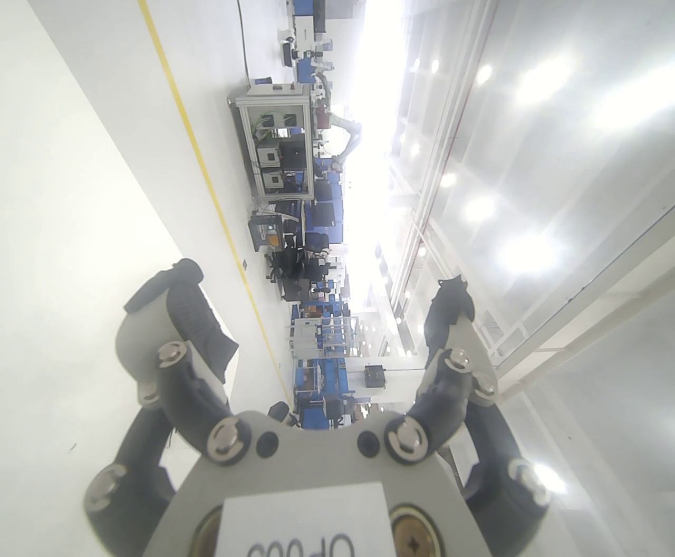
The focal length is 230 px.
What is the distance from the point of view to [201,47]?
2089mm

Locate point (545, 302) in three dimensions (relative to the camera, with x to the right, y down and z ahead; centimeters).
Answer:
(378.3, 43.9, 402.9)

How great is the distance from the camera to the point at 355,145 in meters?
3.393

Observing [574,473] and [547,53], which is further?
[574,473]

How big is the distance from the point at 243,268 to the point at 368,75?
523.4 centimetres

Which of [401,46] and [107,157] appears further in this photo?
[401,46]

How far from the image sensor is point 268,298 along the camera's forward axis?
4.105 m

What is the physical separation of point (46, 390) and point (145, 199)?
0.337m

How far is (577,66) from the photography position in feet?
10.224

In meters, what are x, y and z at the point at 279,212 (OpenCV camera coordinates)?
(-0.676, -0.959, 3.490)

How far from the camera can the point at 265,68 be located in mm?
3950

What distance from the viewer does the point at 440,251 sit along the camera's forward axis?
6069 millimetres

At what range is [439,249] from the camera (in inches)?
240.22

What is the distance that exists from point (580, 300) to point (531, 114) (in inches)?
117.97

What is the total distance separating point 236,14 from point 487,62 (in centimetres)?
445.0

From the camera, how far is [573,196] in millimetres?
3363

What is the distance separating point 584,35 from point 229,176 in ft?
15.926

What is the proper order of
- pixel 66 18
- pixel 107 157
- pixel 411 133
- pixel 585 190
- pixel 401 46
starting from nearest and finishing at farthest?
pixel 107 157 → pixel 66 18 → pixel 585 190 → pixel 401 46 → pixel 411 133

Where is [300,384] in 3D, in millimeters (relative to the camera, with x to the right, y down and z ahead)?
(-614, 2770, 6060)

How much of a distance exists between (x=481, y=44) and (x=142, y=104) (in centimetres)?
595.9

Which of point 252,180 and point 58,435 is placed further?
point 252,180

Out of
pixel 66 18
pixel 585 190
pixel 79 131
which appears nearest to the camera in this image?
pixel 79 131

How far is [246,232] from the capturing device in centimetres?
311.4
